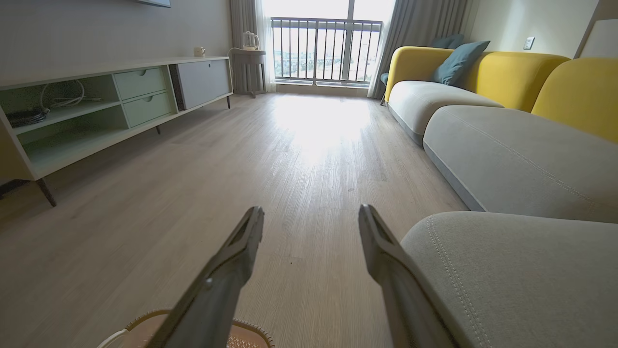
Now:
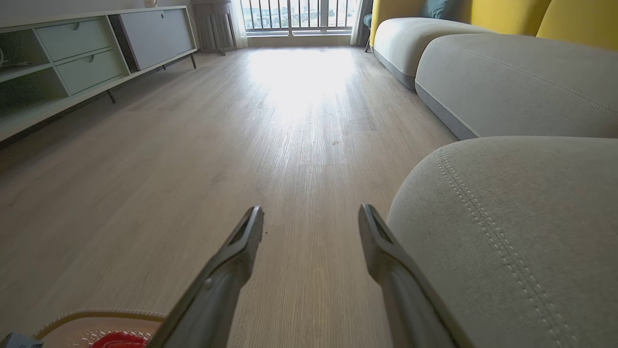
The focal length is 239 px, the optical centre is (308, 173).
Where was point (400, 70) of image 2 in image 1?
[411, 128]
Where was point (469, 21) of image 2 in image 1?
[475, 90]
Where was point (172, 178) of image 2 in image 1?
[212, 208]
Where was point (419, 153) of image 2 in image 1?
[423, 207]
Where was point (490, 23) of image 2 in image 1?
[493, 94]
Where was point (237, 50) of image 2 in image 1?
[266, 93]
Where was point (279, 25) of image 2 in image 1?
[305, 74]
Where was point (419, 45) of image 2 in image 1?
[427, 110]
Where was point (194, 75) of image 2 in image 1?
[229, 114]
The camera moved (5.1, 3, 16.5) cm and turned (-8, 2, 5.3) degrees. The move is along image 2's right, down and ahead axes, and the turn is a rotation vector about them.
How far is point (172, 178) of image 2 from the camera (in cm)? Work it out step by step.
Same point in image 1: (212, 208)
Lens distortion: small
With the camera's turn undone = (212, 208) rotated by (8, -2, -5.3) degrees = (206, 184)
Disparity in x = 206 - 172 = 34 px
Pixels from centre = 206 - 308 = -102 px
Depth = (focal length * move right - pixels from centre * move ahead) / disparity = (239 * 5.1 - (-102) * 16.5) / 34 = (1218.9 - (-1683)) / 34 = 2901.9 / 34 = 85.4 cm
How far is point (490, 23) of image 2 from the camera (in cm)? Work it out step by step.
Same point in image 1: (493, 94)
Lens distortion: too large to triangulate
Depth by eye ≈ 145.1 cm
